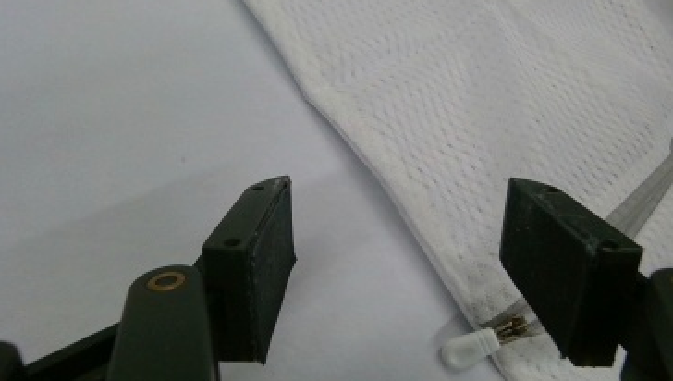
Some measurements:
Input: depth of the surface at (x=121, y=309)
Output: ~118 mm
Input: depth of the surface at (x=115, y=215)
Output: ~129 mm
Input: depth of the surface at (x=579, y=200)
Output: ~192 mm
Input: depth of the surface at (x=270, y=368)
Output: ~123 mm
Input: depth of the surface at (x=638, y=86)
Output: ~254 mm
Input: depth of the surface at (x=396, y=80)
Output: ~190 mm
